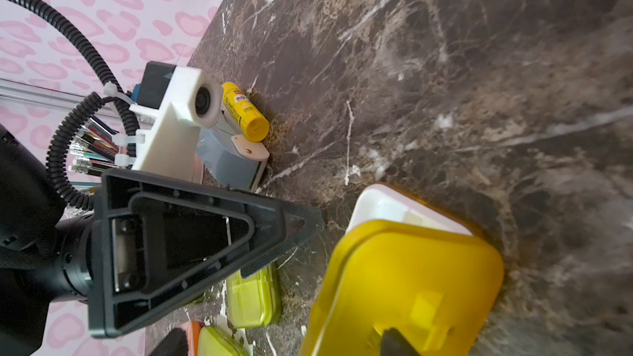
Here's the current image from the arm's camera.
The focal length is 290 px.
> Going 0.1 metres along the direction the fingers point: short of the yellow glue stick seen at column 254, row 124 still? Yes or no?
yes
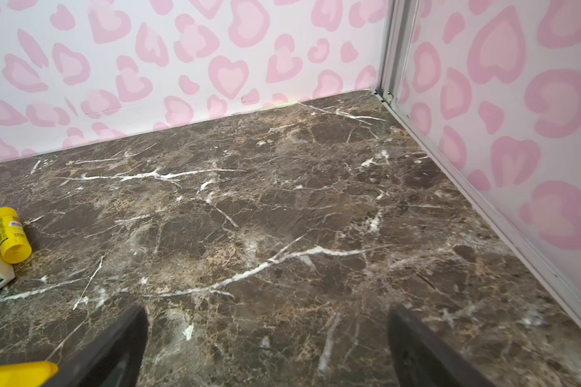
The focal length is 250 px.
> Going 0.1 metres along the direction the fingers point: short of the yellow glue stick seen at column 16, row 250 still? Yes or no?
yes
